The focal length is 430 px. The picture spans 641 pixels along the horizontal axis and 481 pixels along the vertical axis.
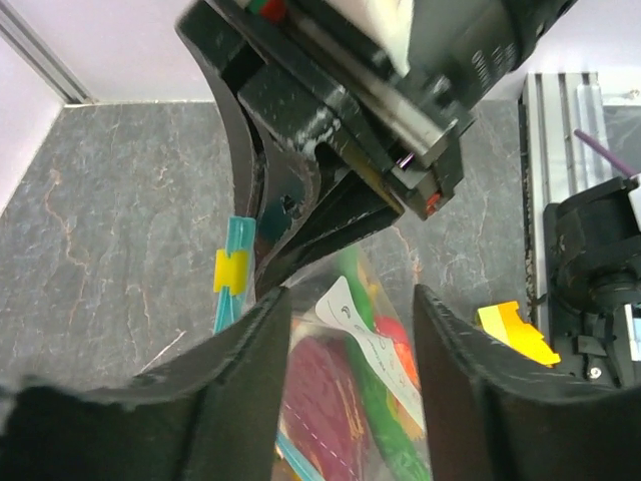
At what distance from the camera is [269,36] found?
0.312 ft

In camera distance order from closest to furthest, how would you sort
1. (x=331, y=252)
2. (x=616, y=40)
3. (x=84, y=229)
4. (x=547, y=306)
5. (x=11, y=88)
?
(x=331, y=252) → (x=547, y=306) → (x=616, y=40) → (x=84, y=229) → (x=11, y=88)

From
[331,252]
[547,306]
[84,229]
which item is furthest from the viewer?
[84,229]

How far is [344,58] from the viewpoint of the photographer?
0.095 meters

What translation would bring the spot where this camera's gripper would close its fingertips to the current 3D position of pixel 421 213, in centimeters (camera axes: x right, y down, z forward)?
(2.9, -2.9, 1.9)

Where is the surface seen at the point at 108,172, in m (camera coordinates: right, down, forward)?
(-0.300, -0.096, 0.641)

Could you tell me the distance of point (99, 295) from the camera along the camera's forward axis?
54.6 centimetres

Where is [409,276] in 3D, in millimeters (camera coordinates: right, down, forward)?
(98, 39, 471)

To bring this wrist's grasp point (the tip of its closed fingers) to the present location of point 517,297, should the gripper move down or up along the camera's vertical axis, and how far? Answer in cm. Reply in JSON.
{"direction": "down", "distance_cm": 4.0}

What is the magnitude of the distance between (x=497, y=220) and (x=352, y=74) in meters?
0.432

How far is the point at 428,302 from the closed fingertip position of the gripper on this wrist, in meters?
0.033

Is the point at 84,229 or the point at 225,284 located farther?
the point at 84,229

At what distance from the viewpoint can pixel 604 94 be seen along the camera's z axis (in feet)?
1.720

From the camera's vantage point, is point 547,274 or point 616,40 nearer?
point 547,274

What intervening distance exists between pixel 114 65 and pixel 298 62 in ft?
2.364

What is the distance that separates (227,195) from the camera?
0.576m

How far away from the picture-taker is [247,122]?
0.392ft

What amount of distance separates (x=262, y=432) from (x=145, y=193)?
56.3 cm

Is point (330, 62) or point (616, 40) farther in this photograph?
point (616, 40)

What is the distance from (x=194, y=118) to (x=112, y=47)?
0.161 metres

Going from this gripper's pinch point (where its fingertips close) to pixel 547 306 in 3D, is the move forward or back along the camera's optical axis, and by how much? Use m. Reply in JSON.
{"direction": "forward", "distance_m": 0.278}

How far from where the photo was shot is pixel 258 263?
16.4cm

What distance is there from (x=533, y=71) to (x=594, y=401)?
0.633 meters

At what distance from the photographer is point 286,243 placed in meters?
0.153

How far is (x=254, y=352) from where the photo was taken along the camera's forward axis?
0.307ft

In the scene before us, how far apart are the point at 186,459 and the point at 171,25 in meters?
0.667

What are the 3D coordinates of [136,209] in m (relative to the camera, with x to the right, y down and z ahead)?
(-0.243, -0.041, 0.597)
